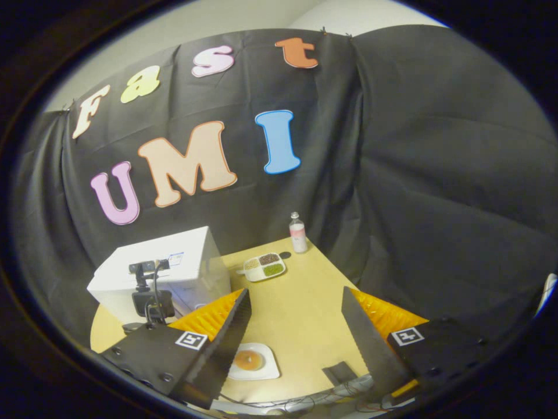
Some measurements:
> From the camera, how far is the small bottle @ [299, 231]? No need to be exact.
29 inches
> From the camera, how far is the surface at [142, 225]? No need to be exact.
27 inches
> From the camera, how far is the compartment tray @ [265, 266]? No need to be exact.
28 inches
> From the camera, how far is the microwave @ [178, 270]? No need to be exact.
15 inches
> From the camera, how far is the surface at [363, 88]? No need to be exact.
27 inches
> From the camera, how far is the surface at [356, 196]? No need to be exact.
36 inches
